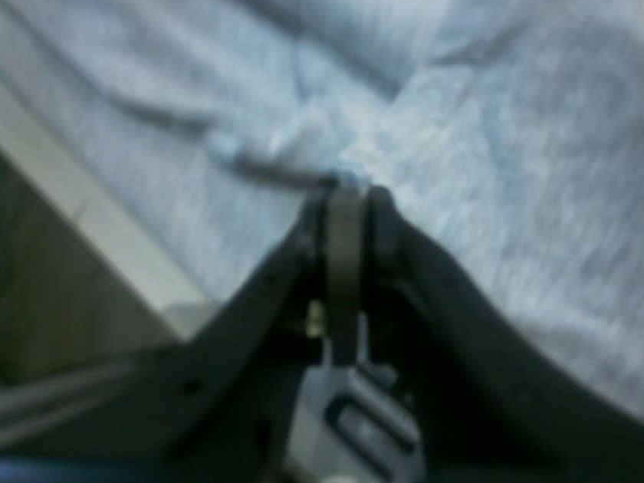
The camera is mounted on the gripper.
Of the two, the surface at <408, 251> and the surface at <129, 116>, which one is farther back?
The surface at <129, 116> is the farther one.
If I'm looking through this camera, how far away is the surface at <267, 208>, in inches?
It's roughly 7.1 inches from the lens.
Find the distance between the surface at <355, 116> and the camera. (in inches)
Depth: 6.3 inches.
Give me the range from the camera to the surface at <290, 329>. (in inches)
The camera is 3.3 inches from the surface at <290, 329>.
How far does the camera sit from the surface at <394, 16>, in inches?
That's 5.9 inches.
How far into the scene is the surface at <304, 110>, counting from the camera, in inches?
It's about 6.7 inches away.
